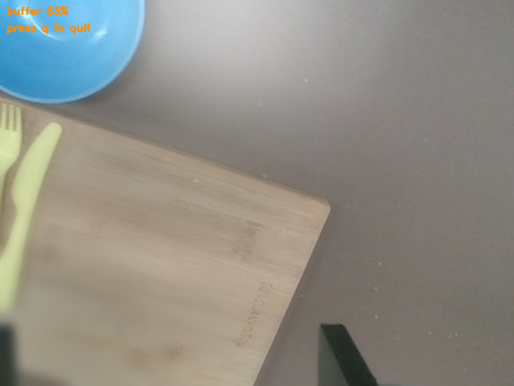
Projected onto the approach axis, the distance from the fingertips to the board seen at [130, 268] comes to eleven inches.
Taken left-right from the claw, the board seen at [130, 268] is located two inches to the left.
